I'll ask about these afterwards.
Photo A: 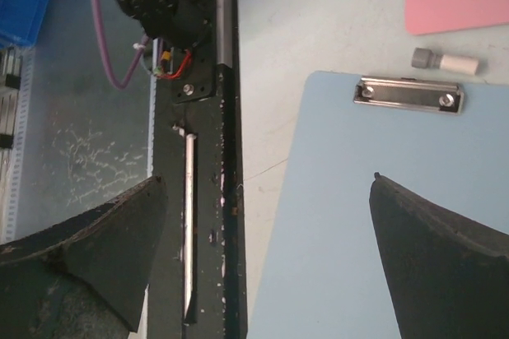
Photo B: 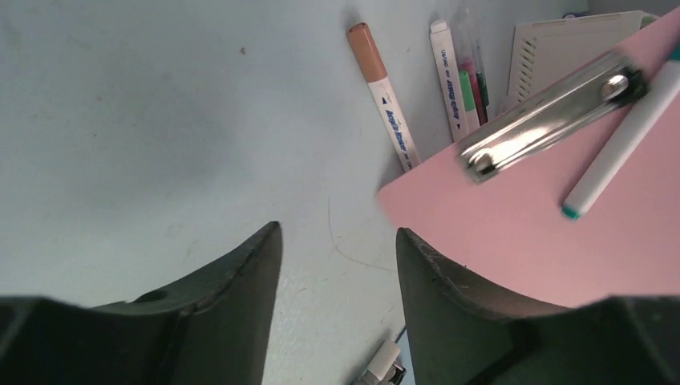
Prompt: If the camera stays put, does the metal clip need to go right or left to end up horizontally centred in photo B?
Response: left

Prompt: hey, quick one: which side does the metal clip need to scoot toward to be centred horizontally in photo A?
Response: left

